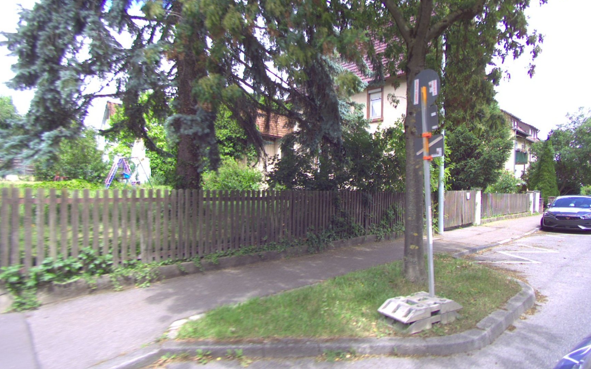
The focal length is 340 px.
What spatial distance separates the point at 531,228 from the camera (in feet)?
42.7

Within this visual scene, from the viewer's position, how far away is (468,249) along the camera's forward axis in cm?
813

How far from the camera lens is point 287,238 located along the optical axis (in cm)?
678

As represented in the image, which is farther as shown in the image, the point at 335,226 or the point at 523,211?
the point at 523,211

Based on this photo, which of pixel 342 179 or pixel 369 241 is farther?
pixel 369 241

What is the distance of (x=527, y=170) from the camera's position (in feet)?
126

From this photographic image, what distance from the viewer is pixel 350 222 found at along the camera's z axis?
822 cm

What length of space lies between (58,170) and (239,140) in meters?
19.9

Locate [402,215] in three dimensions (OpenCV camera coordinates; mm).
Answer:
(3143, 889, 9955)

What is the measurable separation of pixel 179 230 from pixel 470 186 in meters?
13.7

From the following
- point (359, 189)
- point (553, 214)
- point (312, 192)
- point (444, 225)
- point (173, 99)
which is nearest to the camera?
point (173, 99)

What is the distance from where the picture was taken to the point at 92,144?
2078 centimetres

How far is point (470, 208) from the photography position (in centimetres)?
1349

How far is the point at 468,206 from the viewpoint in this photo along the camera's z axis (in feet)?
43.7

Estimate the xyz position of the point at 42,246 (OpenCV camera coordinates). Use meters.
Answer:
(-3.16, 0.75, 4.29)

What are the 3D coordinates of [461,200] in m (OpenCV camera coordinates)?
(6.26, 0.57, 12.77)

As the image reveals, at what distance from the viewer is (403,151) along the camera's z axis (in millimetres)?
9748

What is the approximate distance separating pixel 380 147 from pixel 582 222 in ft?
32.7

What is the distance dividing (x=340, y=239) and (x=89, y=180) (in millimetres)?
18593

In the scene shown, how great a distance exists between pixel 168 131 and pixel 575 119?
112 feet

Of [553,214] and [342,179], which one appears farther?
[553,214]

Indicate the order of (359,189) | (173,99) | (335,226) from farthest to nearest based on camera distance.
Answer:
(359,189), (335,226), (173,99)

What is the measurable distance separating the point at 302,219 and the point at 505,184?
19.4m
